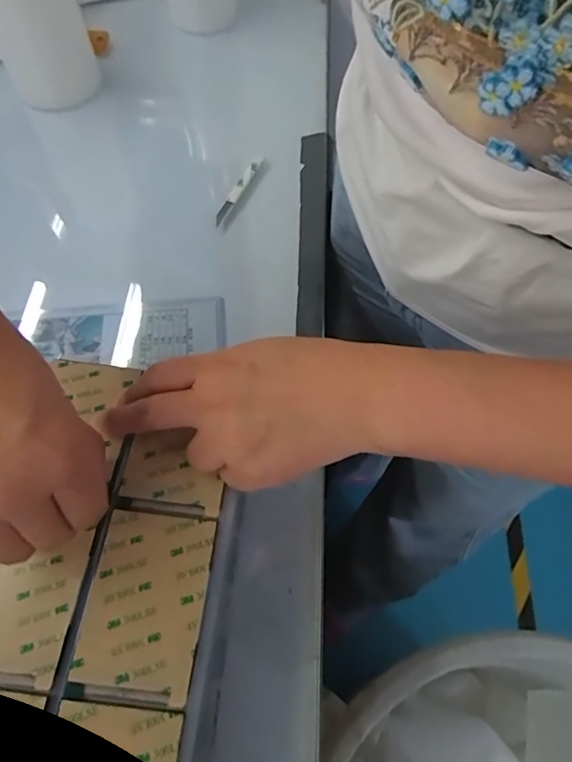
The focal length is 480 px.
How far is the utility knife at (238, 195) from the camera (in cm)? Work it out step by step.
Opposite edges: (261, 158), (215, 224)
Actual size across the view ≈ 8.5 cm
Apparent size = √((261 − 215)² + (224 − 158)²) = 80 px
Depth = focal length × actual size ÷ apparent size = 480 × 8.5 ÷ 80 = 51.0 cm
